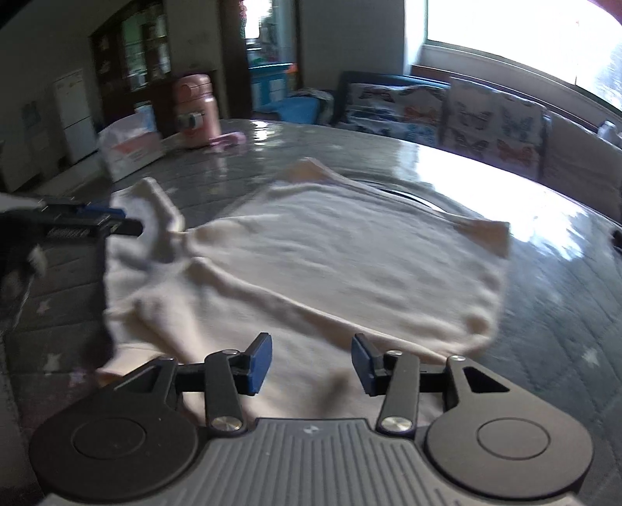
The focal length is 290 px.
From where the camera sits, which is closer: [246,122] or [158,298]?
[158,298]

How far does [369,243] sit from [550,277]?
206 mm

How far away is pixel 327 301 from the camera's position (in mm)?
221

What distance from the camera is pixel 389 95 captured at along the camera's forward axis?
4.801 feet

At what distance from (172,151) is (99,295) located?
41.0cm

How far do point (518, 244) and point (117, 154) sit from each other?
0.639m

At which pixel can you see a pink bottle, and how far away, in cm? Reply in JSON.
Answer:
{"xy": [194, 113], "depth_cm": 46.7}

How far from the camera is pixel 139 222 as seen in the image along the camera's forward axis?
0.835 ft

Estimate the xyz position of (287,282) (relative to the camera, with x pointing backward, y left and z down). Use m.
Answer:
(-0.237, 0.020, 0.010)

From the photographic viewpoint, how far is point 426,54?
1760 mm

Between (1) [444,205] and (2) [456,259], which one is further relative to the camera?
(1) [444,205]

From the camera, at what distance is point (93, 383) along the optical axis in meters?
0.161

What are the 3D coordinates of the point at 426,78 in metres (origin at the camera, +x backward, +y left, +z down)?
(-1.606, -0.818, -1.358)

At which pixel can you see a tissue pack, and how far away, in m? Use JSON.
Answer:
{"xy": [128, 150], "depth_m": 0.430}

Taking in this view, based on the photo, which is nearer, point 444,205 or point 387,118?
point 444,205

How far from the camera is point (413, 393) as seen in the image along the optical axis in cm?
7.0

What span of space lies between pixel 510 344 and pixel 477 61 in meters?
2.520

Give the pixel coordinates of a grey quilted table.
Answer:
(563, 311)

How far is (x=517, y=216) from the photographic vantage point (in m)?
0.314

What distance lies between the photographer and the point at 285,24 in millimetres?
3035
